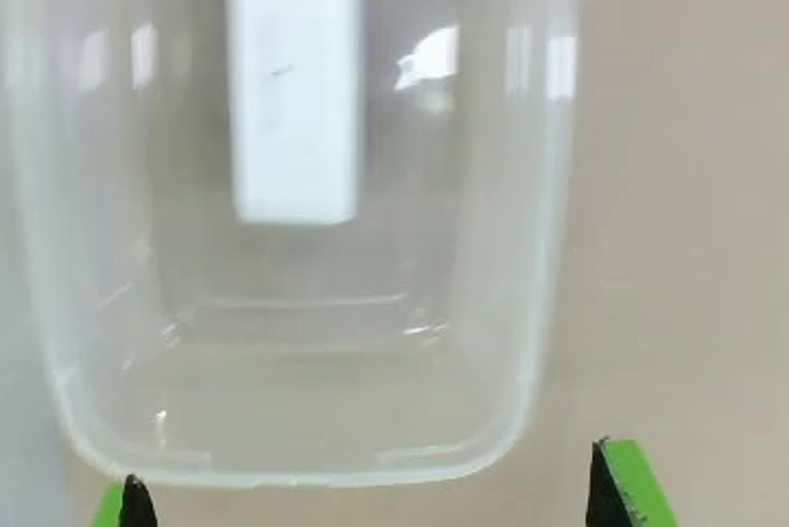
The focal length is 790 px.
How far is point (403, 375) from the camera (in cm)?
44.0
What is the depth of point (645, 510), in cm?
11.1
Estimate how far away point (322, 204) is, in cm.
34.2
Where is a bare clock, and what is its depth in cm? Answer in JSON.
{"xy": [298, 60], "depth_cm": 32.0}
